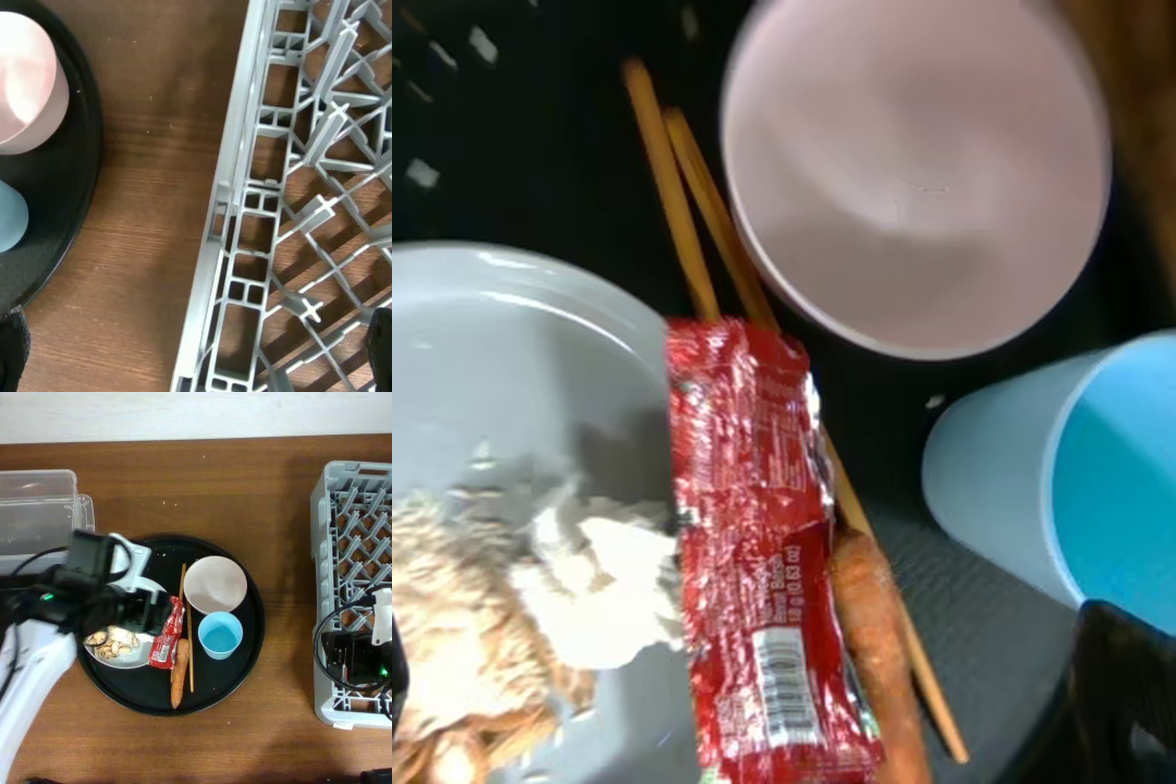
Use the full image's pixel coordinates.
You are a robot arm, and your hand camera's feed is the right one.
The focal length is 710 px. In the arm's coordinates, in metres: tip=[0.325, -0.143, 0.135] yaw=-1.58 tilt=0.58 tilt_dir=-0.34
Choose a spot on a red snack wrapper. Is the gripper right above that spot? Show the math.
Red snack wrapper: pixel (759, 543)
Going straight down, the gripper lands at: (659, 545)
Offset right in the image ≈ 0.026 m
Offset up in the image ≈ 0.002 m
Image right, in the arm's axes = (cos(yaw), sin(yaw)) = (cos(-1.58), sin(-1.58)) = (-0.009, -1.000)
Image up, in the arm's axes = (-sin(yaw), cos(yaw)) = (1.000, -0.009)
Move = offset right × image right + offset up × image up = 0.026 × (-0.009, -1.000) + 0.002 × (1.000, -0.009) = (0.002, -0.026) m
Goal = tip + move = (0.325, -0.143) + (0.002, -0.026) = (0.327, -0.169) m
Distance to move = √(0.002² + (-0.026)²) = 0.026 m
Lined up (within 0.02 m)? 0.026 ≥ 0.02, so no
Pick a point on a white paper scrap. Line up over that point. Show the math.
White paper scrap: pixel (597, 593)
Going straight down, the gripper lands at: (659, 545)
Offset right in the image ≈ -0.017 m
Offset up in the image ≈ -0.015 m
Image right, in the arm's axes = (cos(yaw), sin(yaw)) = (cos(-1.58), sin(-1.58)) = (-0.009, -1.000)
Image up, in the arm's axes = (-sin(yaw), cos(yaw)) = (1.000, -0.009)
Move = offset right × image right + offset up × image up = -0.017 × (-0.009, -1.000) + (-0.015) × (1.000, -0.009) = (-0.015, 0.017) m
Goal = tip + move = (0.325, -0.143) + (-0.015, 0.017) = (0.310, -0.126) m
Distance to move = √((-0.015)² + 0.017²) = 0.023 m
Already lined up (within 0.02 m)? 0.023 ≥ 0.02, so no
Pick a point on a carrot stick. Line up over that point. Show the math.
Carrot stick: pixel (885, 652)
Going straight down, the gripper lands at: (659, 545)
Offset right in the image ≈ 0.071 m
Offset up in the image ≈ -0.035 m
Image right, in the arm's axes = (cos(yaw), sin(yaw)) = (cos(-1.58), sin(-1.58)) = (-0.009, -1.000)
Image up, in the arm's axes = (-sin(yaw), cos(yaw)) = (1.000, -0.009)
Move = offset right × image right + offset up × image up = 0.071 × (-0.009, -1.000) + (-0.035) × (1.000, -0.009) = (-0.036, -0.071) m
Goal = tip + move = (0.325, -0.143) + (-0.036, -0.071) = (0.289, -0.214) m
Distance to move = √((-0.036)² + (-0.071)²) = 0.080 m
Already lined up (within 0.02 m)? 0.080 ≥ 0.02, so no
